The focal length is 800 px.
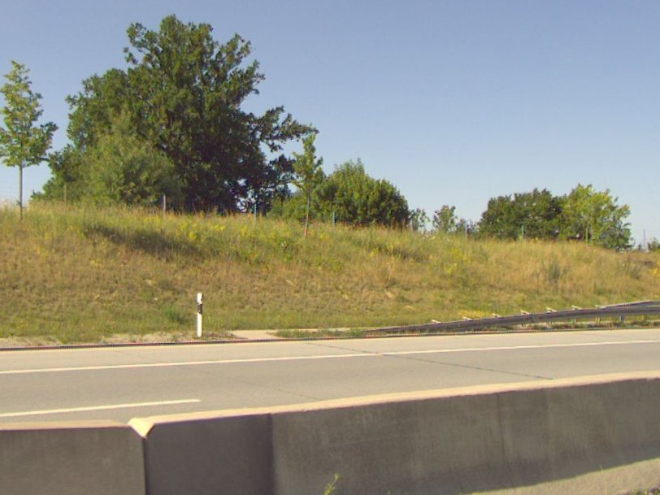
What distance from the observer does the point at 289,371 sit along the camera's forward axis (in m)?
12.8

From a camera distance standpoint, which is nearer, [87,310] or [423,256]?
[87,310]

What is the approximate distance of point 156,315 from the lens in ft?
68.8

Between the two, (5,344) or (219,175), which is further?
(219,175)

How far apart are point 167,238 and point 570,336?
12.7 meters

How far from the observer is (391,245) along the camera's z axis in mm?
32432

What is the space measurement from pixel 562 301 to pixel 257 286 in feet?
44.5

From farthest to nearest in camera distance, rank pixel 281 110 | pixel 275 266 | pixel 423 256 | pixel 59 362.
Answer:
pixel 281 110, pixel 423 256, pixel 275 266, pixel 59 362

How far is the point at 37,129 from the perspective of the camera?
77.9 feet

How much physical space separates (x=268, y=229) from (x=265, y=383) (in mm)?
18354

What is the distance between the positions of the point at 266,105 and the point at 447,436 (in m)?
64.5

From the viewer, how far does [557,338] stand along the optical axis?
20491 mm

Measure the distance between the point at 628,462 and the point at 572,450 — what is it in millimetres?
495

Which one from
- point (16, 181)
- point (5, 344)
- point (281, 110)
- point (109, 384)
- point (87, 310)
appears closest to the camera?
point (109, 384)

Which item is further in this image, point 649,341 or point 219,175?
point 219,175

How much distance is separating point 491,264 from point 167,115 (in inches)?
1688

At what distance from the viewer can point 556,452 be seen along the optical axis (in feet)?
18.4

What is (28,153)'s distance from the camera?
24468 millimetres

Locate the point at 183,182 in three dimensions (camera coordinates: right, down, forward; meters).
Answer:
(-12.49, -5.34, 67.19)

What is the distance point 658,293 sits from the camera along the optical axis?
107 ft

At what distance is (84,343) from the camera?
15.6 meters

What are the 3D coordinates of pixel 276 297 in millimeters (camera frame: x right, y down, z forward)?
(-1698, 1489, 24942)

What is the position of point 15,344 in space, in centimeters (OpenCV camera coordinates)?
(-634, 188, 1537)
